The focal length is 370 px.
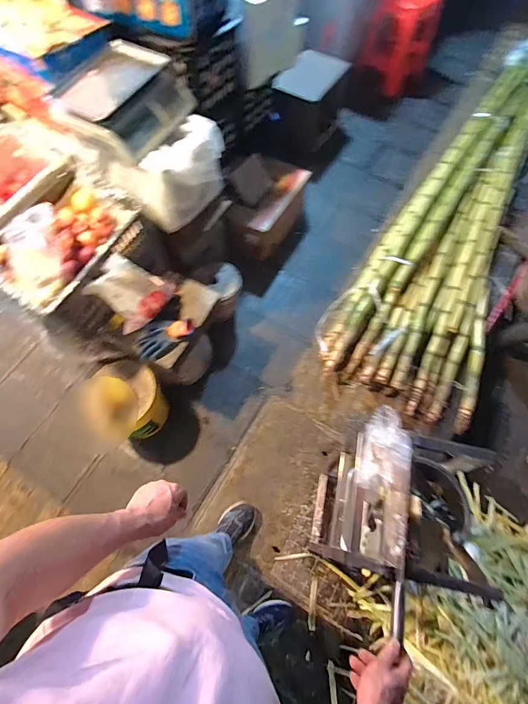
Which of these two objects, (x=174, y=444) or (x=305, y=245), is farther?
(x=305, y=245)

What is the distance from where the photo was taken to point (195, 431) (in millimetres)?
1563

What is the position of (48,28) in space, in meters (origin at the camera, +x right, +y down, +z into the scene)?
(-0.733, -1.100, 1.245)

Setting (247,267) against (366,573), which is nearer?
(366,573)

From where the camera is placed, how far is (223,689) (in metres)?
0.334

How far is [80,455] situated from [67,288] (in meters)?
0.721

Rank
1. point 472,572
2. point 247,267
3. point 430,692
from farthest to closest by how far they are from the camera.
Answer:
1. point 247,267
2. point 430,692
3. point 472,572

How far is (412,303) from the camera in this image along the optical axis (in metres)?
1.798

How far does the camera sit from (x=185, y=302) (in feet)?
4.588

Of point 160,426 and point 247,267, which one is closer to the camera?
point 160,426

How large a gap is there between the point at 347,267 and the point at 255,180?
76.1 centimetres

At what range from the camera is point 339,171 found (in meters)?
2.360

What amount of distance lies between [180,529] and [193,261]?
111.9 cm

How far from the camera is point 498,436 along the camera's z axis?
185.8 cm

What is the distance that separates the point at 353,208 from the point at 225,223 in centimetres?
97.9

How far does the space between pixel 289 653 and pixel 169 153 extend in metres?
1.720

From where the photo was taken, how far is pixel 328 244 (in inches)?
83.88

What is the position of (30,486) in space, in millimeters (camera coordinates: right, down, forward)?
(-943, 545, 1480)

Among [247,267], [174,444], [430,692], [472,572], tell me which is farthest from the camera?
[247,267]

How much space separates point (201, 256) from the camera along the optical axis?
168.1 cm

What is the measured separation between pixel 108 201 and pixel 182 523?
123.0 cm

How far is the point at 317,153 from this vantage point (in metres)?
2.213

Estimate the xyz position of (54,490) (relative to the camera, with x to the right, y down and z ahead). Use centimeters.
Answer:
(-83.1, 54.9, 145.2)
